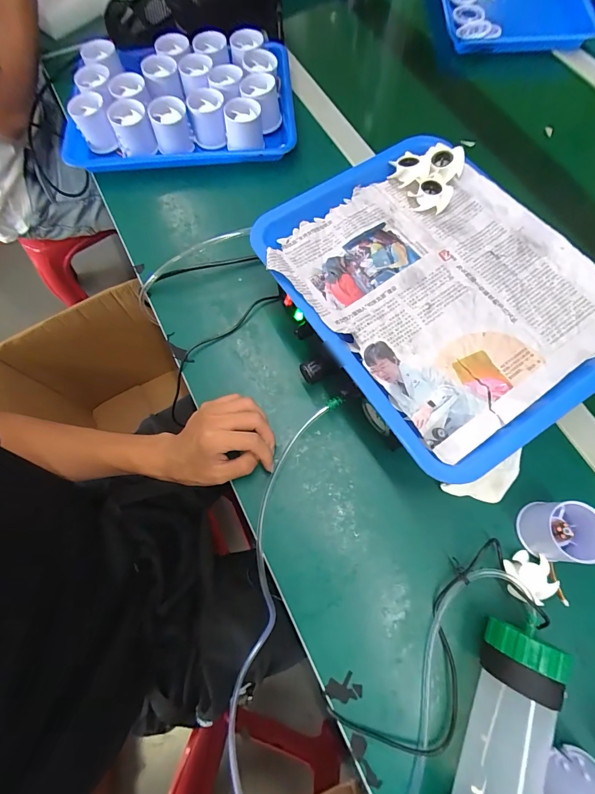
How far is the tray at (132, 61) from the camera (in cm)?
54.0
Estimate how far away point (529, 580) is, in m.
0.334
